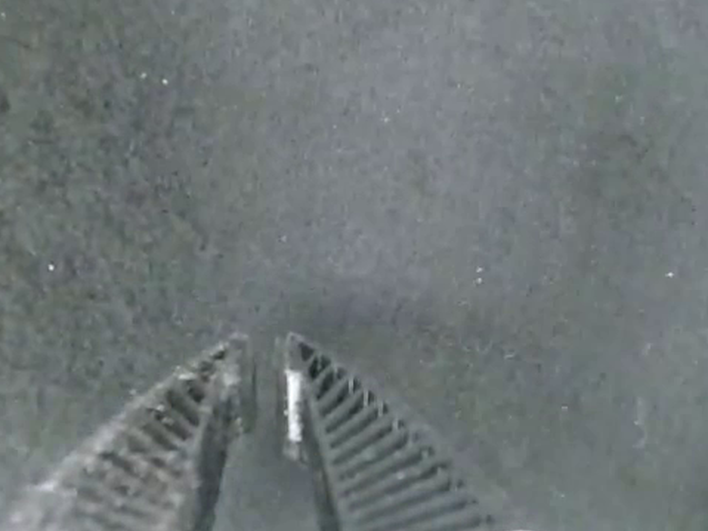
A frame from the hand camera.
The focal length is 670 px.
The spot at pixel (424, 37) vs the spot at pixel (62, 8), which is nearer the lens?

spot at pixel (62, 8)

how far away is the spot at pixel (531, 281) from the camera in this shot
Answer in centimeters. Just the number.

17.3

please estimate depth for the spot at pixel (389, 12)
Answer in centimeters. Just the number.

16.3

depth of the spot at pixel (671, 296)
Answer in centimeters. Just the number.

18.4

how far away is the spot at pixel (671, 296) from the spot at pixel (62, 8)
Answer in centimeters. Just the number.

16.5

